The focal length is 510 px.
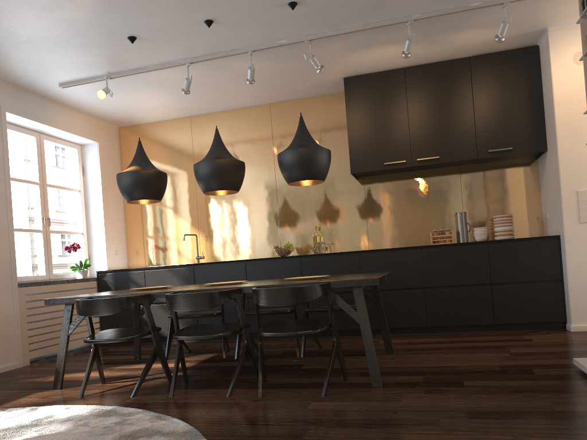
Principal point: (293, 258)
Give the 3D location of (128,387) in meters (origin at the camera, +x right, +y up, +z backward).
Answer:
(-1.20, -0.94, -3.67)

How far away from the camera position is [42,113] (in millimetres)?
5437

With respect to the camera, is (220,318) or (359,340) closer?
(359,340)

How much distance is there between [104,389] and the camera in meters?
3.67

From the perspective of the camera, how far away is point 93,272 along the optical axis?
6355 mm

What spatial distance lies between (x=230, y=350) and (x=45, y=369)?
5.58 feet

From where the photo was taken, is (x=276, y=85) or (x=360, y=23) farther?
(x=276, y=85)

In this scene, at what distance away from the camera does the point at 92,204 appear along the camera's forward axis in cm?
635

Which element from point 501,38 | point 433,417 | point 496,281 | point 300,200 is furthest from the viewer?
point 300,200

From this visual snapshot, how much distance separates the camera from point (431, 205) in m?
5.74

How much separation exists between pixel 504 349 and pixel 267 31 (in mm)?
3275

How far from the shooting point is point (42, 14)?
3.76 metres

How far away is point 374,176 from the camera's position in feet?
19.4

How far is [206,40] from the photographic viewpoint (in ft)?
14.4

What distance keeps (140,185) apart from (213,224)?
241 centimetres

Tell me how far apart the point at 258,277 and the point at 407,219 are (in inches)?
72.1

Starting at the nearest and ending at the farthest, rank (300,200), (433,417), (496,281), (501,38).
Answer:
(433,417), (501,38), (496,281), (300,200)

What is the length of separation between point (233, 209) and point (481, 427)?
15.0ft

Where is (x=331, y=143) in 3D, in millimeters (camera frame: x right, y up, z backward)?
(454, 1365, -6034)

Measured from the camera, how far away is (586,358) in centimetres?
325

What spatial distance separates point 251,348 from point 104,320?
3.27 metres

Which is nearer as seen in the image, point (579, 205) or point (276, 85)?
point (579, 205)

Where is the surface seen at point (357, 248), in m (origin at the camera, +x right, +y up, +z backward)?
(0.76, 0.11, -5.96)
